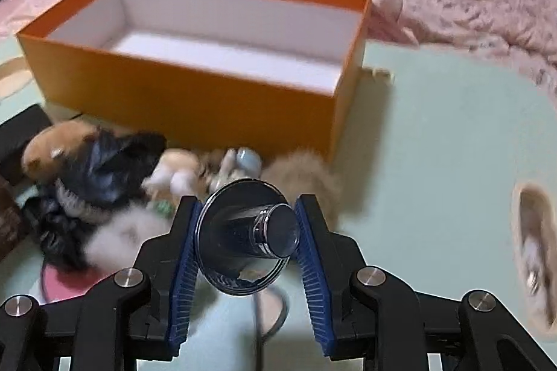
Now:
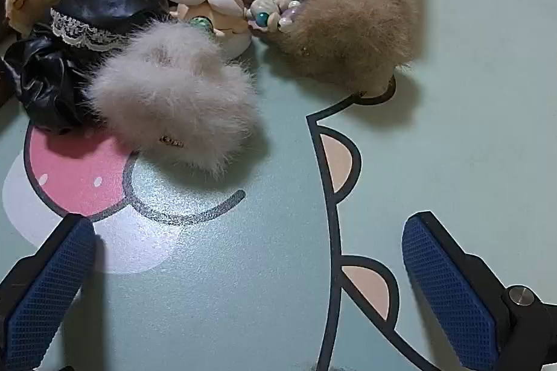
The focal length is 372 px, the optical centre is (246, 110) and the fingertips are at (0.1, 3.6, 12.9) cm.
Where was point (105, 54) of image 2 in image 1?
[97, 224]
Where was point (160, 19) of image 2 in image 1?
[135, 201]
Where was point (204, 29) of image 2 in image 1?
[166, 215]
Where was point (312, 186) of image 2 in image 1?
[247, 327]
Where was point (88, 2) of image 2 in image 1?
[83, 185]
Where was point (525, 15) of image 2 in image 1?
[486, 150]
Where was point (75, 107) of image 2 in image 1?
[76, 257]
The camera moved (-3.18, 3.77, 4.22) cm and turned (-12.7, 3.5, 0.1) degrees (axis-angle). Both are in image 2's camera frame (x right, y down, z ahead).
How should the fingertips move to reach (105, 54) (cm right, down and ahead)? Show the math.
In image 1: (97, 224)
Lens distortion: too large to triangulate
Depth ≈ 12.7 cm
Right of the camera ≈ -5.1 cm
Down from the camera ≈ -2.0 cm
Offset = (right, down, depth) − fingertips = (-5.1, -2.0, 12.7) − (0.1, 3.6, 12.9) = (-5.2, -5.6, -0.2) cm
Between the fingers? no
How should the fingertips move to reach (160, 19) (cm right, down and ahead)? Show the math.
In image 1: (135, 201)
Lens distortion: too large to triangulate
Depth ≈ 12.7 cm
Right of the camera ≈ -3.1 cm
Down from the camera ≈ -3.2 cm
Offset = (right, down, depth) − fingertips = (-3.1, -3.2, 12.7) − (0.1, 3.6, 12.9) = (-3.2, -6.8, -0.2) cm
Between the fingers? no
